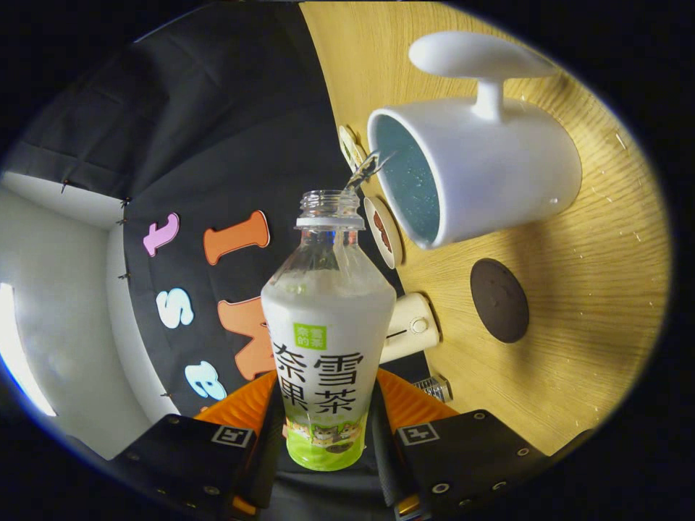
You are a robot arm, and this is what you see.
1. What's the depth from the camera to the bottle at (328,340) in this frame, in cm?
~8 centimeters.
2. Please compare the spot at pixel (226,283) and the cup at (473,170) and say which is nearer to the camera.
The cup at (473,170).
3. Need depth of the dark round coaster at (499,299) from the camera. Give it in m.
~0.24 meters.
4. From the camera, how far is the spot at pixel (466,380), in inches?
~16 inches.
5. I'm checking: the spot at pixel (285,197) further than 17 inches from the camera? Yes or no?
Yes.
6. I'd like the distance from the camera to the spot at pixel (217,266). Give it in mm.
~819 millimeters.
